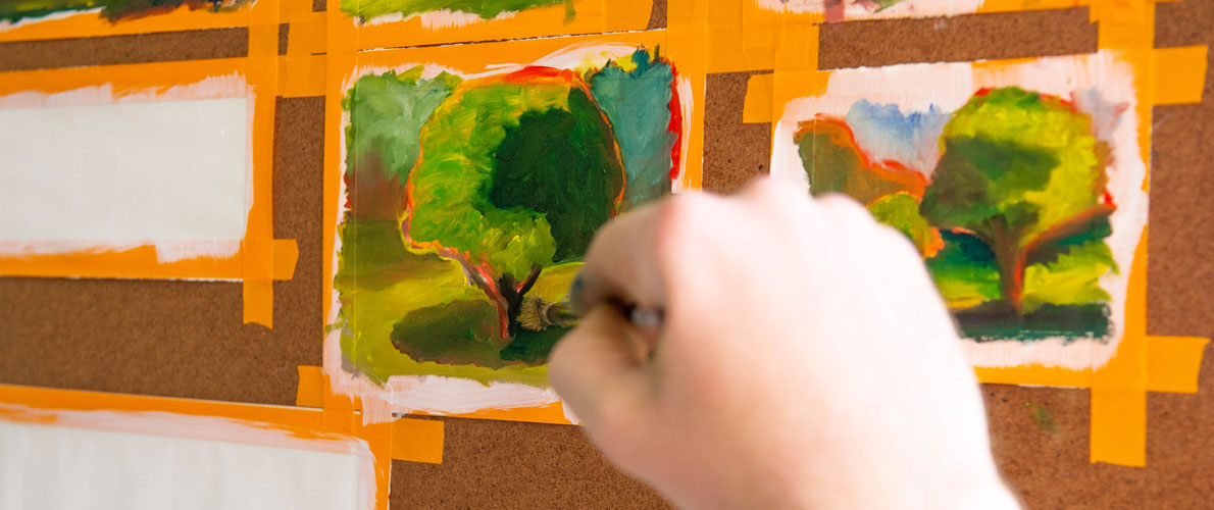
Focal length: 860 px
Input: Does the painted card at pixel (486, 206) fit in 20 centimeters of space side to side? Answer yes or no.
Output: Yes.
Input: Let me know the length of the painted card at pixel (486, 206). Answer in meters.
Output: 0.150 meters.
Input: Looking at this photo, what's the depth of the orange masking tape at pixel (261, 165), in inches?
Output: 12.2 inches.
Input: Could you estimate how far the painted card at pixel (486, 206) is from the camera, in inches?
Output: 11.3 inches.
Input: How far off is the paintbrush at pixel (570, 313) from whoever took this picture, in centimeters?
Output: 28.0 centimeters.
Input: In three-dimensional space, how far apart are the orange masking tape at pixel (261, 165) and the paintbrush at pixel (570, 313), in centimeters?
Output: 12.8 centimeters.
